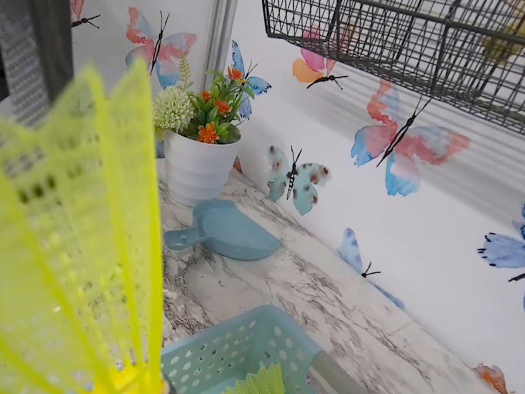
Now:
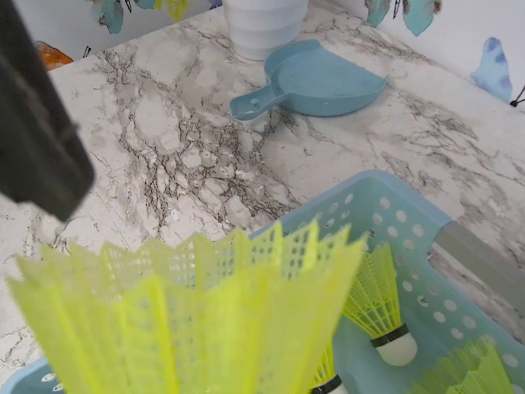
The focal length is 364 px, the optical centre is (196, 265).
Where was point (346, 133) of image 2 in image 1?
[251, 274]
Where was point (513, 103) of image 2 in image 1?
[363, 275]
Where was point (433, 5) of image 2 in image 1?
[312, 198]
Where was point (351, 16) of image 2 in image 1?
[258, 190]
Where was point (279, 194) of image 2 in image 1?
[197, 314]
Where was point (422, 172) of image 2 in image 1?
[304, 314]
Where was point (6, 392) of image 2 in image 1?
out of view
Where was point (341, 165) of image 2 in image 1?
[246, 298]
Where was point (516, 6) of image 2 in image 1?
[361, 212]
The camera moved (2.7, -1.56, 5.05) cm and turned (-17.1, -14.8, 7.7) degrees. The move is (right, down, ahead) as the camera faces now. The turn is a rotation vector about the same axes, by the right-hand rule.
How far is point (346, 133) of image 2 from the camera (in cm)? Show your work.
Match in image 1: (251, 274)
Lens distortion: small, but non-square pixels can throw off triangulation
Depth by eye: about 41.3 cm
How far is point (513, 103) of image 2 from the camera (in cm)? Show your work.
Match in image 1: (363, 275)
Lens distortion: small, but non-square pixels can throw off triangulation
Depth by eye: about 41.1 cm
